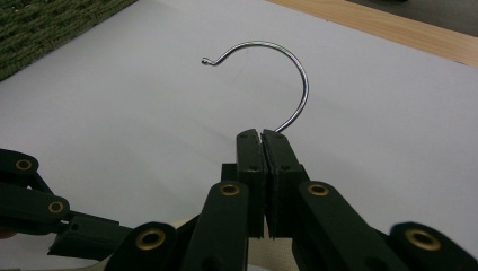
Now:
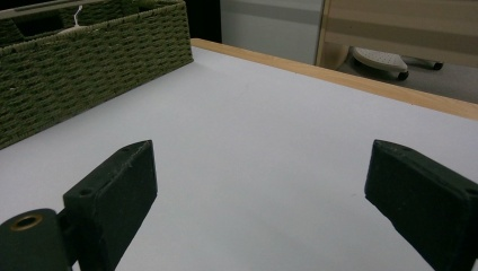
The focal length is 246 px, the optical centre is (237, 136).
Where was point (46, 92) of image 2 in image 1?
out of view
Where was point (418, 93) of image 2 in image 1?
out of view
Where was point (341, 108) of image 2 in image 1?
[424, 106]
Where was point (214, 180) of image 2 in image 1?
out of view
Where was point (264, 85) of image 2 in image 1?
[279, 49]
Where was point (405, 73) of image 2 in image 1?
out of view
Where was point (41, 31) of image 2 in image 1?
out of view
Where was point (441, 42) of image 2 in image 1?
out of view
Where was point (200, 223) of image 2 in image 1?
out of view
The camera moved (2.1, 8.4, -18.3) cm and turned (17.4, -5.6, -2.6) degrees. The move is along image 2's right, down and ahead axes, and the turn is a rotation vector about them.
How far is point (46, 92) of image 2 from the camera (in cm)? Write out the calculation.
Same point in image 1: out of view, so can't triangulate
Estimated depth: about 34.9 cm
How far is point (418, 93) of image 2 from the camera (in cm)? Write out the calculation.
Same point in image 1: out of view, so can't triangulate
Estimated depth: about 43.2 cm
